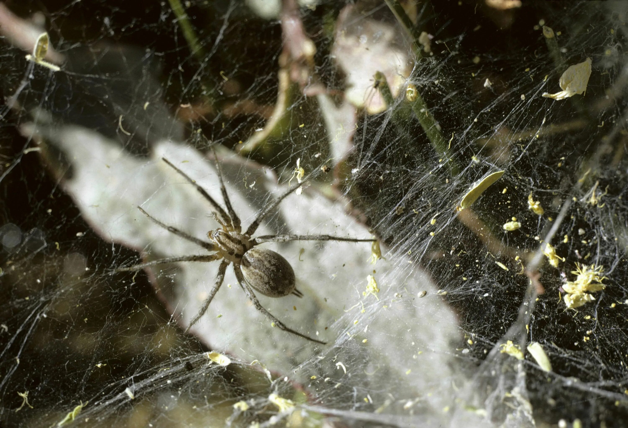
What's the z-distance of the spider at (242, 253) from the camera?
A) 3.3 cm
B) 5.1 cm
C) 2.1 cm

B

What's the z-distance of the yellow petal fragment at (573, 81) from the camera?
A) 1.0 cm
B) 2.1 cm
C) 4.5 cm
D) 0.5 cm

C

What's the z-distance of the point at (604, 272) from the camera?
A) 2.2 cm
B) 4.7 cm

B

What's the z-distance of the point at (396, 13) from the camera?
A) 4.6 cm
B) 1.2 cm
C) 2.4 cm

A

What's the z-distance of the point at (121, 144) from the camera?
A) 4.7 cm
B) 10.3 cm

A

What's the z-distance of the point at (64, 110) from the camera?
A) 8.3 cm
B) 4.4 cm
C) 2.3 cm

B

